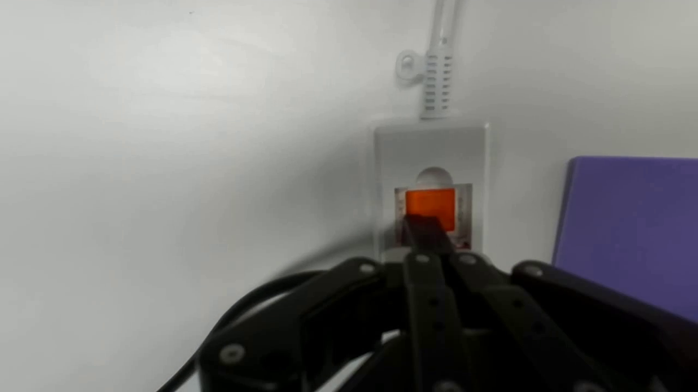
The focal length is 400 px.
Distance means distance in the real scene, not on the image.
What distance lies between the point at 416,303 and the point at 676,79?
0.640 feet

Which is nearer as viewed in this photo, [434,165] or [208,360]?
[208,360]

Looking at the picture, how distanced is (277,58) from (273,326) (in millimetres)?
135

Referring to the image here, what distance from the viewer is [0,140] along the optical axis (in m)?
0.19

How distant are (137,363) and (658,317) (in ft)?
0.80

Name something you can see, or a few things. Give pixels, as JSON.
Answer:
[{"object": "ribbed white cable", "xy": [437, 82]}]

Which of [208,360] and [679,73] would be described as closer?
[208,360]

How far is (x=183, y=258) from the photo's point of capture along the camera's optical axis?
211 millimetres

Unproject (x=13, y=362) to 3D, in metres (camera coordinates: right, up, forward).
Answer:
(-0.188, -0.092, 0.223)

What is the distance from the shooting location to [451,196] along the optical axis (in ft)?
0.61

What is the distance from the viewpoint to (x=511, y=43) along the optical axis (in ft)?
0.62

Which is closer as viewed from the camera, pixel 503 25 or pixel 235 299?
pixel 503 25

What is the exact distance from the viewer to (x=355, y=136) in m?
0.20

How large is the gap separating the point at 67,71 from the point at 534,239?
247 millimetres

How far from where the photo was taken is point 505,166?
0.675ft

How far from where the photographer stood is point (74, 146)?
0.20m

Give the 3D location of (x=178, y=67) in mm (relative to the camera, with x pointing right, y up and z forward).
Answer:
(-81, 61, 187)

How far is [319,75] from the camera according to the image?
0.19m
